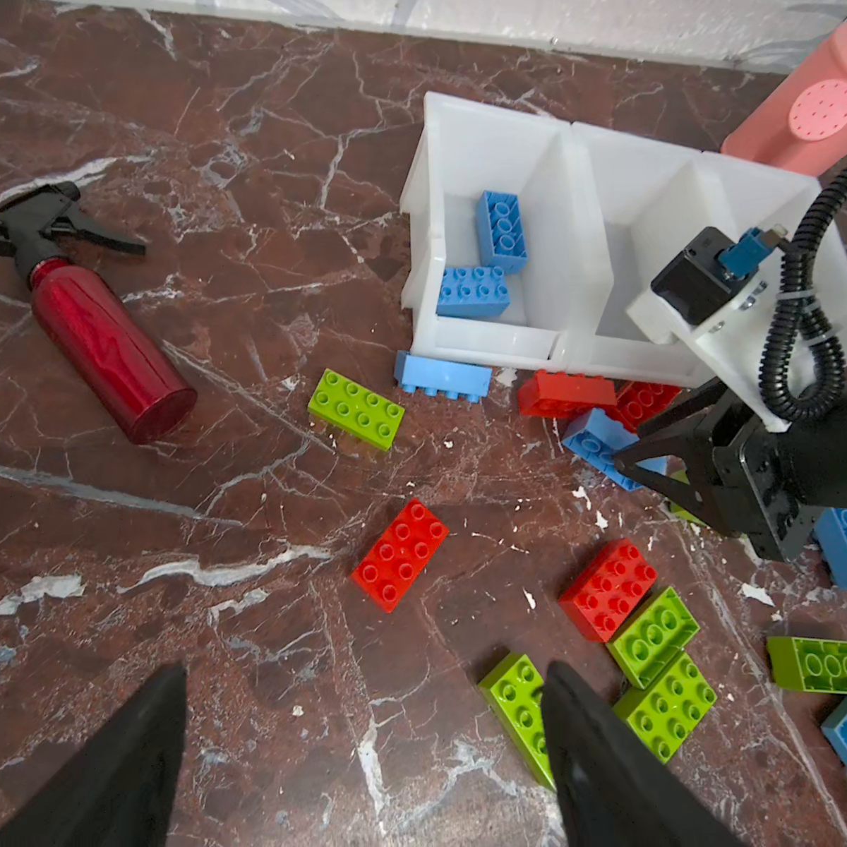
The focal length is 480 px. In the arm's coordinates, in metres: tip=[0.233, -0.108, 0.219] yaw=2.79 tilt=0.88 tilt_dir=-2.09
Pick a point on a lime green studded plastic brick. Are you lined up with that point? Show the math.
Lime green studded plastic brick: pixel (344, 404)
Where the gripper would land if lowered vertically: (287, 655)
Gap right in the picture ≈ 0.030 m
Gap up in the picture ≈ 0.148 m
Picture right, in the arm's axes = (cos(yaw), sin(yaw)) = (cos(2.79), sin(2.79)) = (-0.939, 0.344)
Picture up, in the arm's axes = (-sin(yaw), cos(yaw)) = (-0.344, -0.939)
Move = gap right * picture right + gap up * picture up = 0.030 * (-0.939, 0.344) + 0.148 * (-0.344, -0.939) = (-0.079, -0.129) m
Target = tip + move = (0.233, -0.108) + (-0.079, -0.129) = (0.154, -0.237) m
Length of the move = sqrt((-0.079)^2 + (-0.129)^2) = 0.151 m
Lined up (within 0.02 m)? 0.151 >= 0.02, so no
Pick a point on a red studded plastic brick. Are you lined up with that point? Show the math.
Red studded plastic brick: pixel (400, 554)
Where the gripper would land if lowered vertically: (287, 655)
Gap right in the picture ≈ 0.065 m
Gap up in the picture ≈ 0.054 m
Picture right, in the arm's axes = (cos(yaw), sin(yaw)) = (cos(2.79), sin(2.79)) = (-0.939, 0.344)
Picture up, in the arm's axes = (-sin(yaw), cos(yaw)) = (-0.344, -0.939)
Move = gap right * picture right + gap up * picture up = 0.065 * (-0.939, 0.344) + 0.054 * (-0.344, -0.939) = (-0.080, -0.028) m
Target = tip + move = (0.233, -0.108) + (-0.080, -0.028) = (0.153, -0.136) m
Length of the move = sqrt((-0.080)^2 + (-0.028)^2) = 0.085 m
Lined up (within 0.02 m)? 0.085 >= 0.02, so no
